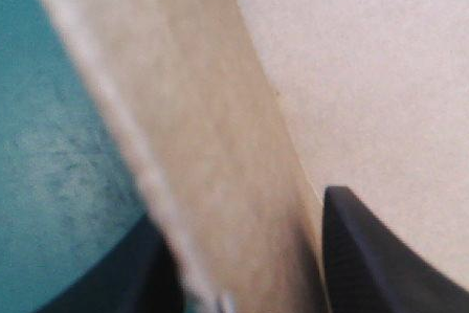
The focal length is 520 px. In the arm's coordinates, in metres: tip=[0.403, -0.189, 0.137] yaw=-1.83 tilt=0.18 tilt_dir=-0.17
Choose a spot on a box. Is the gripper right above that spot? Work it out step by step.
Box: pixel (366, 28)
Spot straight below the gripper: (257, 227)
Offset right in the image ≈ 0.036 m
Offset up in the image ≈ 0.041 m
Image right, in the arm's axes = (cos(yaw), sin(yaw)) = (cos(-1.83), sin(-1.83)) = (-0.256, -0.967)
Image up, in the arm's axes = (-sin(yaw), cos(yaw)) = (0.967, -0.256)
Move = offset right · image right + offset up · image up = 0.036 · (-0.256, -0.967) + 0.041 · (0.967, -0.256) = (0.030, -0.045) m
Goal = tip + move = (0.403, -0.189) + (0.030, -0.045) = (0.433, -0.234) m
Distance to move = √(0.030² + (-0.045)²) = 0.054 m
Lined up (within 0.02 m)? 0.054 ≥ 0.02, so no
